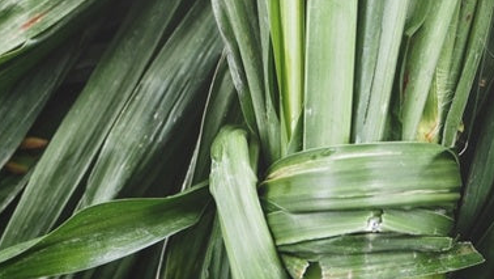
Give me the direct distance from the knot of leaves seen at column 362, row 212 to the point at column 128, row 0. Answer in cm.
about 22.7 cm
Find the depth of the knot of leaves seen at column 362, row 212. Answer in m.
about 0.580 m
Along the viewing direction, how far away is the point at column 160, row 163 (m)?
about 0.706 m
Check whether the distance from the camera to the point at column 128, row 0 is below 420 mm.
no
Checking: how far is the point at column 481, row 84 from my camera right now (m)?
about 0.652 m
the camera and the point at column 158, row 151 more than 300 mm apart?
yes
